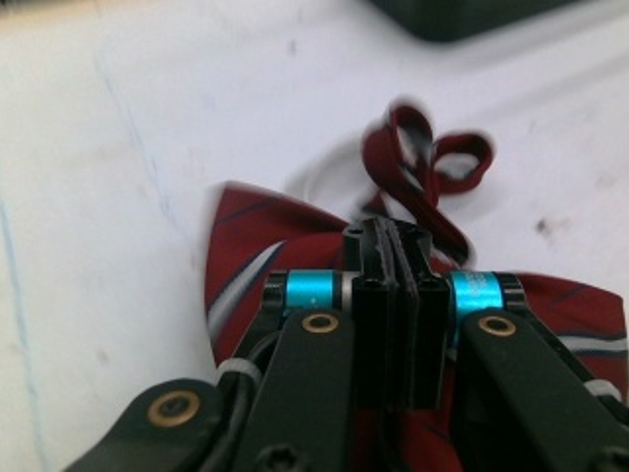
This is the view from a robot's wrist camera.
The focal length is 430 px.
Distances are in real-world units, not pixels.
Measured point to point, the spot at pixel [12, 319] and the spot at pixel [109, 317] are 3.0 centimeters apart.
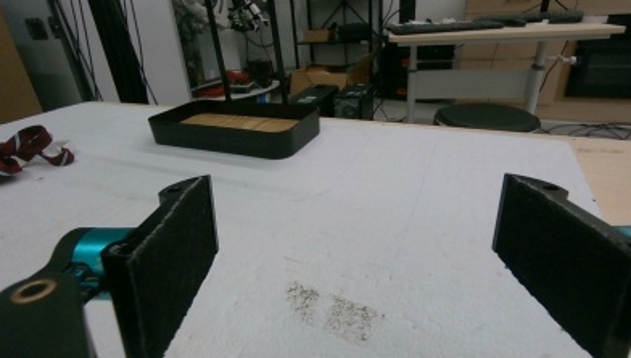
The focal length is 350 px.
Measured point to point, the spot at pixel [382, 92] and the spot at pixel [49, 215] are 287.8 centimeters apart.
